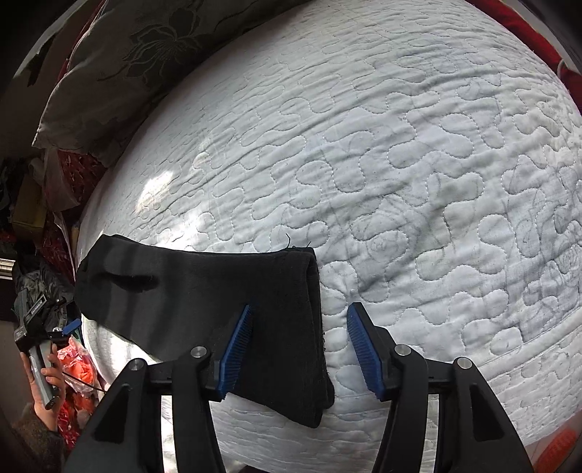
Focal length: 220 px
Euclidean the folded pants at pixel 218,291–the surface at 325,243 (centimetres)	9.4
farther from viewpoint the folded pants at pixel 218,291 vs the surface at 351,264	folded pants at pixel 218,291
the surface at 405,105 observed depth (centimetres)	12.0
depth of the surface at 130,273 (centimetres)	22.4
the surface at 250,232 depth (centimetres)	17.0
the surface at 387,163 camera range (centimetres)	12.6
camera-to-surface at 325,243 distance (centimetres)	14.3
